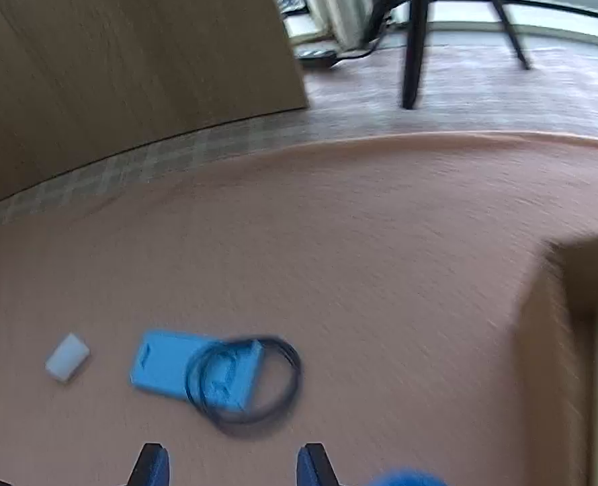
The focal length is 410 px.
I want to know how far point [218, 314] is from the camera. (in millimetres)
approx. 239 millimetres

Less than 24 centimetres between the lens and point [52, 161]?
no

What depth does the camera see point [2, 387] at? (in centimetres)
approx. 24.7 centimetres

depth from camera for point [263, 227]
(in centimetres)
approx. 27.0 centimetres

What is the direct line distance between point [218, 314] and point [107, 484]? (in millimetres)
approx. 122 millimetres

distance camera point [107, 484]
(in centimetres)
approx. 18.9 centimetres

